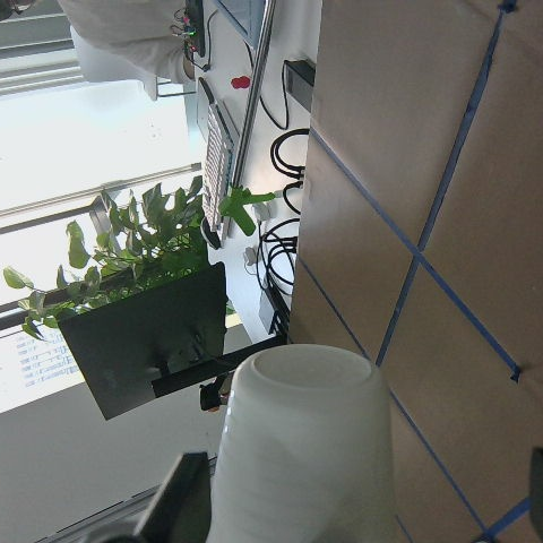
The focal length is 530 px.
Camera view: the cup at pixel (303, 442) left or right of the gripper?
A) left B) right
A
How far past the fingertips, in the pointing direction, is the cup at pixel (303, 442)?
0.6 cm
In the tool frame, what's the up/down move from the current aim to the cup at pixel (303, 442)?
up: 0.3 cm
